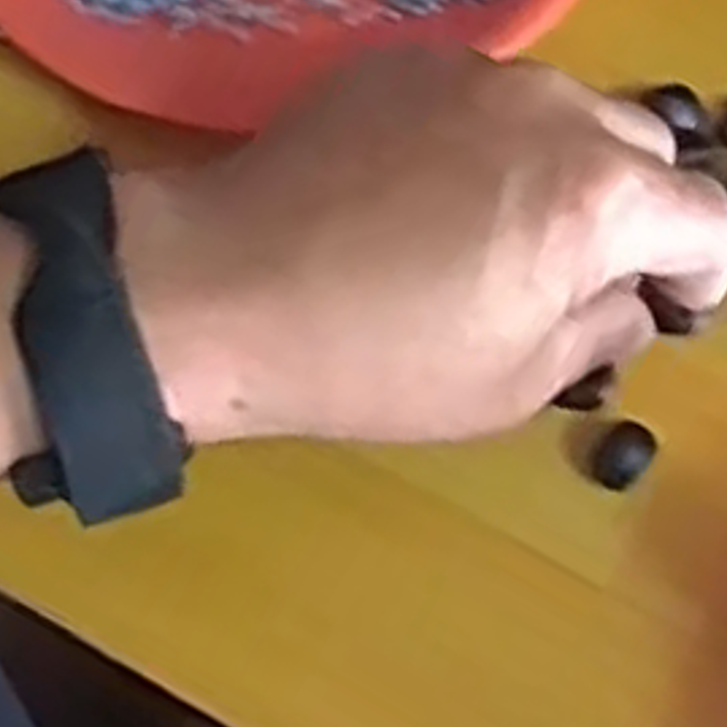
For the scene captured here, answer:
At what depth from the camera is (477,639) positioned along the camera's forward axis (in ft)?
1.509

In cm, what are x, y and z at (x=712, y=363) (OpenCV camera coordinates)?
(9.0, 0.0, 46.9)

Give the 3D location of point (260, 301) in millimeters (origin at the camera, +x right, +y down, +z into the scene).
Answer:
(-20, -12, 359)

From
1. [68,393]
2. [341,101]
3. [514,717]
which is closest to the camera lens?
[68,393]

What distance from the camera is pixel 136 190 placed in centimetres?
36.7

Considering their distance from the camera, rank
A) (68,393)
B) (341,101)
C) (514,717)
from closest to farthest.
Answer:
(68,393) → (341,101) → (514,717)

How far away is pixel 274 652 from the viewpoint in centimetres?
46.6

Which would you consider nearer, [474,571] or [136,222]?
[136,222]

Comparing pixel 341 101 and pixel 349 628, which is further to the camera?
pixel 349 628

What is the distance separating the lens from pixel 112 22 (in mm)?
481

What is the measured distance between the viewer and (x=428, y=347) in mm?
368

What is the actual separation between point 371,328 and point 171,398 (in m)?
0.043

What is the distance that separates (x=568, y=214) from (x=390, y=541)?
0.129 m

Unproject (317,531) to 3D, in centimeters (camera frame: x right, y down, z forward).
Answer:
(-1.2, 4.3, 46.4)

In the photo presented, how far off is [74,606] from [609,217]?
0.179 meters

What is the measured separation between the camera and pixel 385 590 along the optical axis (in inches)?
18.25

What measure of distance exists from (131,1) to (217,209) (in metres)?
0.138

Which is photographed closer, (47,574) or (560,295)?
(560,295)

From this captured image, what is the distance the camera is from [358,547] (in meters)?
0.464

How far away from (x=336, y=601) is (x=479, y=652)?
38 millimetres

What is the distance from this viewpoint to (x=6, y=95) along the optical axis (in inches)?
19.22

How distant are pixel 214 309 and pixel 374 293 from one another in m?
0.033

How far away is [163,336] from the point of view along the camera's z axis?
352 millimetres
